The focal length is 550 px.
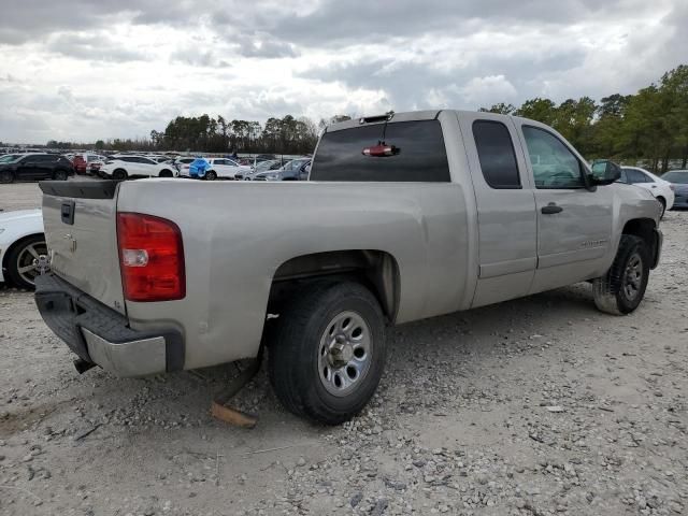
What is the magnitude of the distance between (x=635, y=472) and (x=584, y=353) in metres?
1.80

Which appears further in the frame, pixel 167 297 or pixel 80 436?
pixel 80 436

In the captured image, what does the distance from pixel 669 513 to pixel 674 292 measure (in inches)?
190

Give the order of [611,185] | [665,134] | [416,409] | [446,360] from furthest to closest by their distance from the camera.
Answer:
[665,134]
[611,185]
[446,360]
[416,409]

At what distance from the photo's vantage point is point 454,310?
387cm

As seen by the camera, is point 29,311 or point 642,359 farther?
point 29,311

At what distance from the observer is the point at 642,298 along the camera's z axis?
5.91 m

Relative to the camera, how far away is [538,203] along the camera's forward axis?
4262mm

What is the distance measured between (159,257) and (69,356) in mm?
2359

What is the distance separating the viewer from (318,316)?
297 centimetres

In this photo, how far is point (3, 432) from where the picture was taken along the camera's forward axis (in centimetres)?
314

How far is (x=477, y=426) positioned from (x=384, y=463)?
0.71m

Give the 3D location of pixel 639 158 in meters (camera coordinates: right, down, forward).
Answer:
(19.11, -6.44, 35.44)

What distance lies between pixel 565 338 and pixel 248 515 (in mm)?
3429

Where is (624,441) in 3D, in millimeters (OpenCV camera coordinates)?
(1577, 1032, 3082)

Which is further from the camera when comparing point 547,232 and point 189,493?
point 547,232

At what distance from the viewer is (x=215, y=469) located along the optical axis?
2.82 m

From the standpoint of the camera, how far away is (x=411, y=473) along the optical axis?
278cm

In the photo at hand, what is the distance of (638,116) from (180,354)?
35674mm

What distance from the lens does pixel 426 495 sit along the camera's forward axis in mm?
2607

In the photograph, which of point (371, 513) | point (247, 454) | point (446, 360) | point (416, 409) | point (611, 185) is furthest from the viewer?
point (611, 185)

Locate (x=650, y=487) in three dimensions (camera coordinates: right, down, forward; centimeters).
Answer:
(149, 112, 266)

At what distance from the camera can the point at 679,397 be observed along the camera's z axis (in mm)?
3656
